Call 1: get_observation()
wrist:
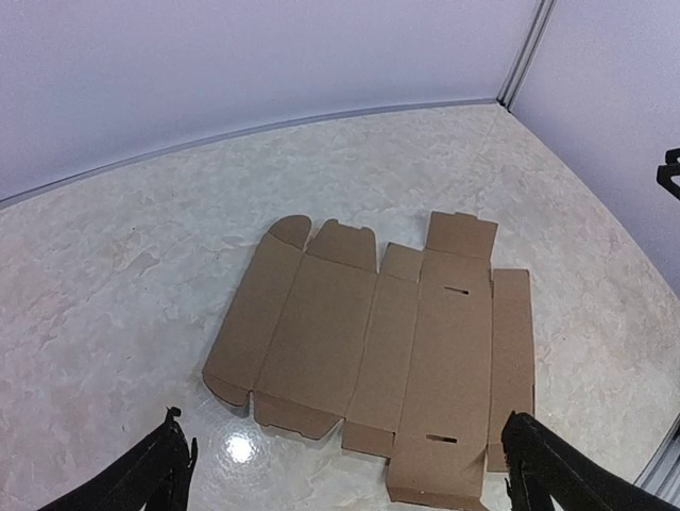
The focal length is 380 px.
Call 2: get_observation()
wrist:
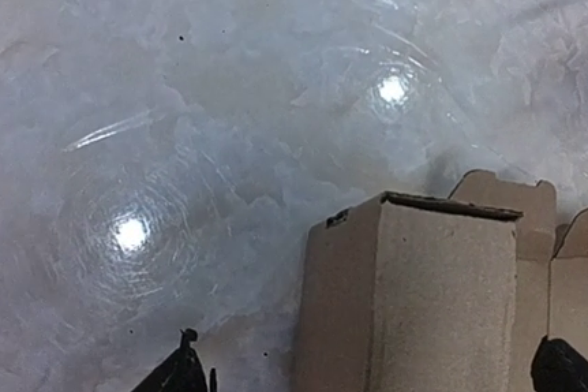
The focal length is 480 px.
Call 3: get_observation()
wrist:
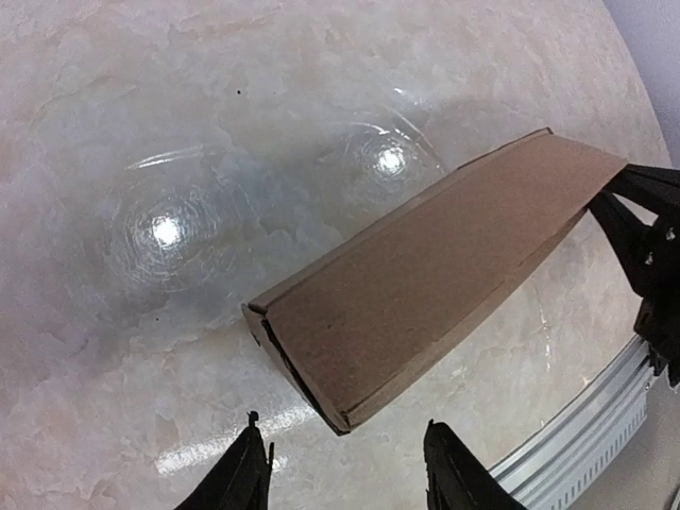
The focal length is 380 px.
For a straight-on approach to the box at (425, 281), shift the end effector 2.5cm right and 2.9cm up.
